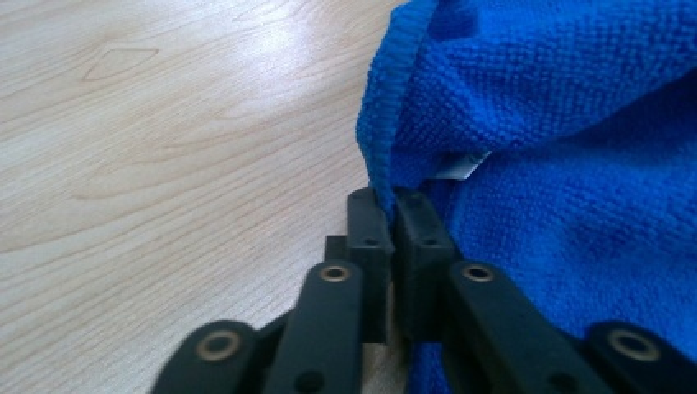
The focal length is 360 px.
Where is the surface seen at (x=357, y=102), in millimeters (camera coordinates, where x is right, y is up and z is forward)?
(3, 39, 147)

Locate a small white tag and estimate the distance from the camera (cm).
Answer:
[464,164], 10.1 cm

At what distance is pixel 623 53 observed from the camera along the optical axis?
0.077m

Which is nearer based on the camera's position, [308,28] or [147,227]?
[147,227]

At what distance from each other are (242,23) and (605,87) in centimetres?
15.0

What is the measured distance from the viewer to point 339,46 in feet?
0.540

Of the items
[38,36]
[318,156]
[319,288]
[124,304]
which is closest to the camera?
[319,288]

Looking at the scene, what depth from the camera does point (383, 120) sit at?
8.3cm

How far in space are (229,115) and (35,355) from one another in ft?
0.303

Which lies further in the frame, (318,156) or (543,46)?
(318,156)

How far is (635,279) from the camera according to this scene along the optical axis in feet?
0.297

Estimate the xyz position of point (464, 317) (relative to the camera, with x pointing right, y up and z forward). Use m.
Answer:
(0.020, -0.021, 0.062)

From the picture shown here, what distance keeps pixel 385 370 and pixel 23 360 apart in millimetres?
91

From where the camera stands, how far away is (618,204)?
0.091 m

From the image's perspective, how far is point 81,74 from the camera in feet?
0.465

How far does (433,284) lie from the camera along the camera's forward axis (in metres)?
0.076

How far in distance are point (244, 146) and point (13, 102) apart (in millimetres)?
88

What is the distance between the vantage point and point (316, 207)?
0.120 metres
